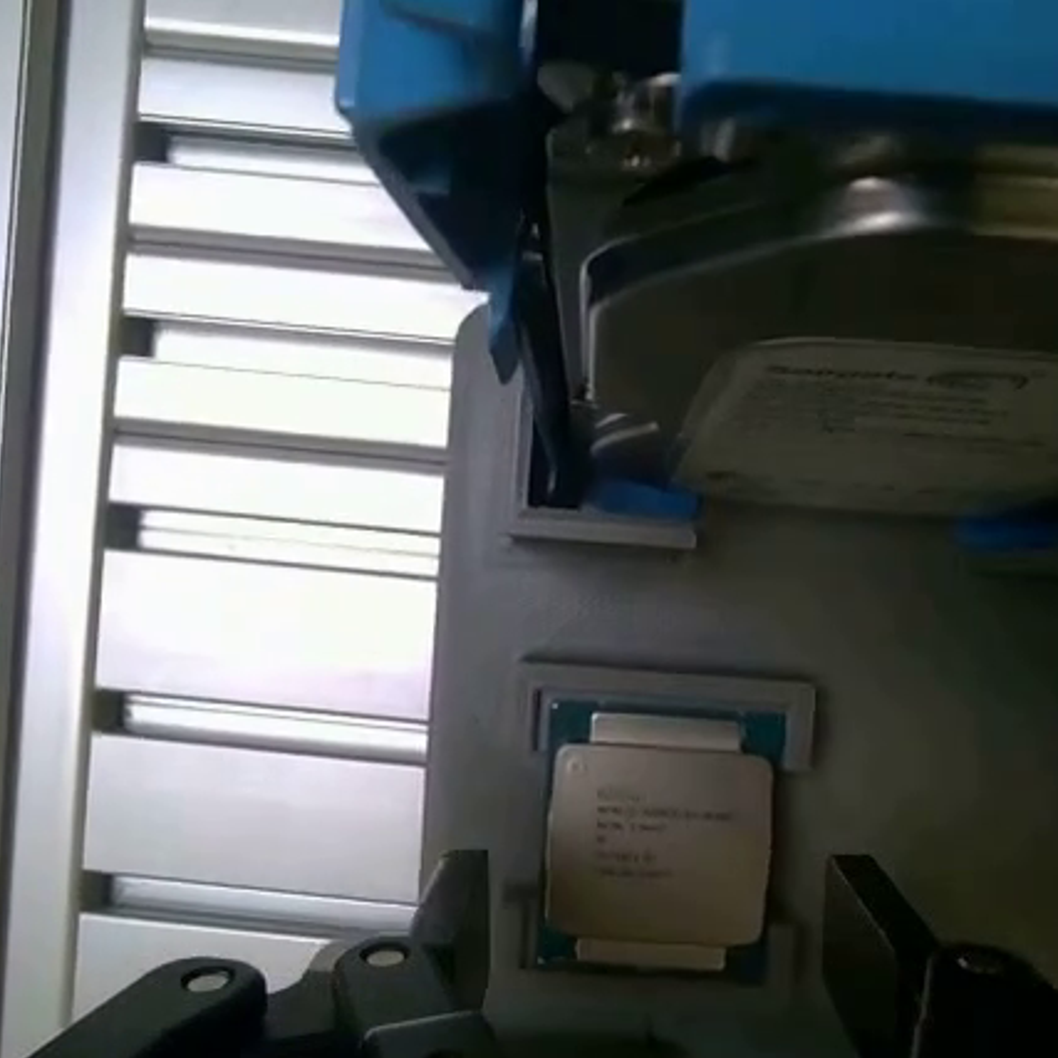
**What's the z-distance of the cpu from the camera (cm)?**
18.6

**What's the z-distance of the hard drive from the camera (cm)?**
9.9

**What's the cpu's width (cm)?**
4.3

